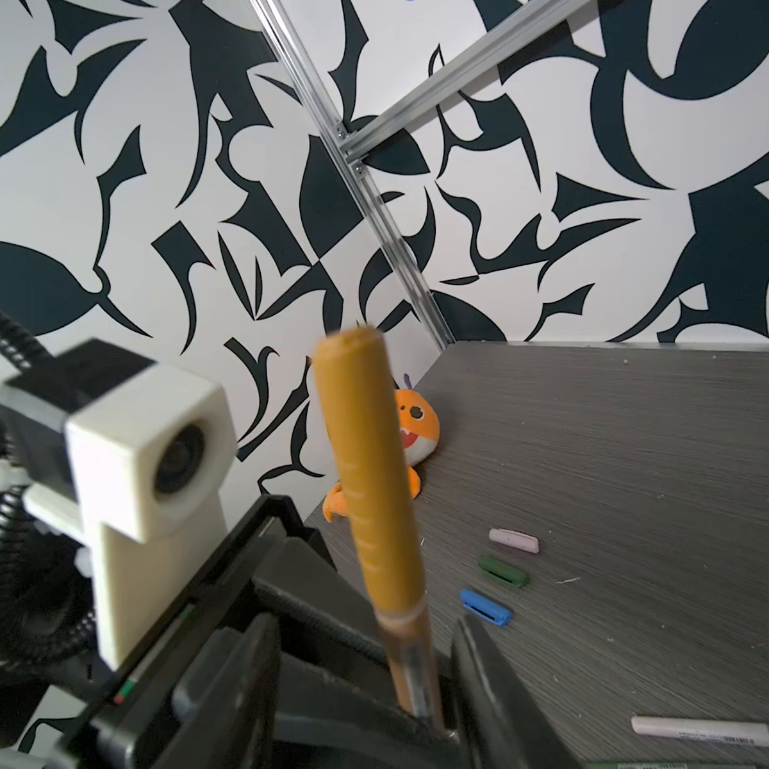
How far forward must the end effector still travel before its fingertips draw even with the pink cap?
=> approx. 0.292 meters
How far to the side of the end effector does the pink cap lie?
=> right: 0.175 meters
